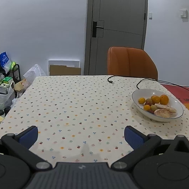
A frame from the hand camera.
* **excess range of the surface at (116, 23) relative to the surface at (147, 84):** 959 millimeters.
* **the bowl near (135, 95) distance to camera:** 478 millimeters.
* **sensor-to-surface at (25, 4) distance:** 1346 millimeters.
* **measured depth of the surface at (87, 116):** 392 millimeters.
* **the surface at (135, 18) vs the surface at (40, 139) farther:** The surface at (135, 18).
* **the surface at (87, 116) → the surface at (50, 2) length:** 1747 millimeters.
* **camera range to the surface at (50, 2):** 1403 millimeters.
